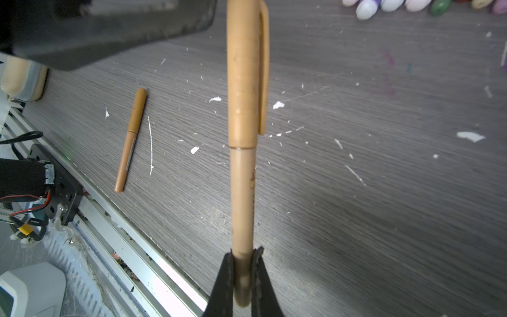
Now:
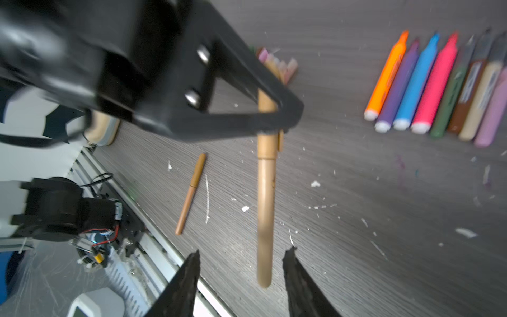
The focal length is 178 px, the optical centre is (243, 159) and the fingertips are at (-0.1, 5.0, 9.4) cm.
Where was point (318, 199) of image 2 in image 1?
[281, 124]
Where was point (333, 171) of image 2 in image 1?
[300, 85]
